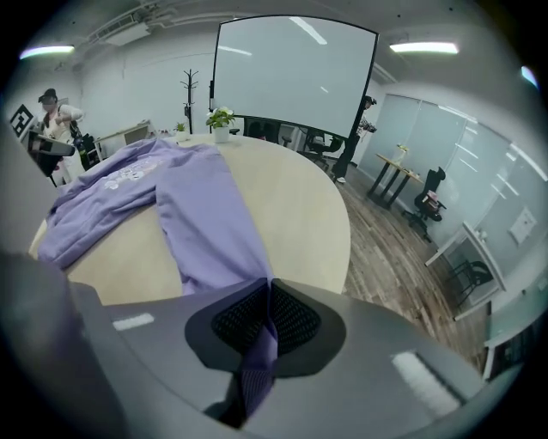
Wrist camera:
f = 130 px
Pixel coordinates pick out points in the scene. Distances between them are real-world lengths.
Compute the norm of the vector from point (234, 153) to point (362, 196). About 2382 mm, straight-line.
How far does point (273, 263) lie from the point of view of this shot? The depth is 139 mm.
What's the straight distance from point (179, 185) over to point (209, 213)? Somewhere around 85 mm.
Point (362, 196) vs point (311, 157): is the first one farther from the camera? No.
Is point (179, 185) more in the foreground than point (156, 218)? No.
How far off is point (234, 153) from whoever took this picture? Around 391 mm.
